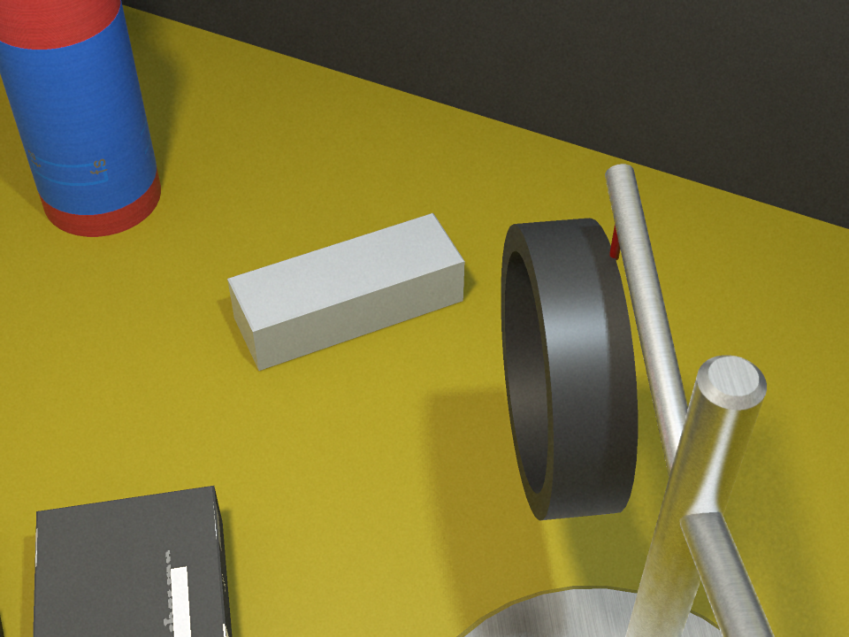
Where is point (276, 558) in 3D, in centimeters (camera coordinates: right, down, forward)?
(-5.8, 9.5, 49.3)

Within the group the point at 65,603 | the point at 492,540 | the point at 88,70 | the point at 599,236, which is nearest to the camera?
the point at 599,236

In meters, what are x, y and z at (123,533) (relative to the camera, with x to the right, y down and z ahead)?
(-0.113, 0.080, 0.468)

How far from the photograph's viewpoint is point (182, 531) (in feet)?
1.537

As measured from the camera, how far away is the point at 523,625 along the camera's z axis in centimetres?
45.9

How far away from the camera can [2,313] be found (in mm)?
575

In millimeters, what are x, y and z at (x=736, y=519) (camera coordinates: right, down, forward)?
(126, 81, 505)

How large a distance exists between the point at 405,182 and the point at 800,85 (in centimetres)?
19.5

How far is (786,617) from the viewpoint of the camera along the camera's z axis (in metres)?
0.477

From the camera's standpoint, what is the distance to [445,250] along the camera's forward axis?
562mm

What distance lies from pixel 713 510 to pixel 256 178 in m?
0.398

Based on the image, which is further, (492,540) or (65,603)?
(492,540)

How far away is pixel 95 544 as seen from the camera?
465 millimetres

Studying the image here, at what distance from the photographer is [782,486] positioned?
51.5 centimetres

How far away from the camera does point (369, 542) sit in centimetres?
49.7

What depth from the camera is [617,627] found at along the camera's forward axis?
18.06 inches

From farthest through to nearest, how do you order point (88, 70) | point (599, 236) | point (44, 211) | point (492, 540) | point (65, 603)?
point (44, 211) → point (88, 70) → point (492, 540) → point (65, 603) → point (599, 236)

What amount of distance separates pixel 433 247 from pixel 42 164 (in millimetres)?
185

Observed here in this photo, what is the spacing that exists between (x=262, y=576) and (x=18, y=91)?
0.237 m

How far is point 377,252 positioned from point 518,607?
17.7 cm

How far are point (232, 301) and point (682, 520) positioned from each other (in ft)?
1.032

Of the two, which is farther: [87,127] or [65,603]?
[87,127]
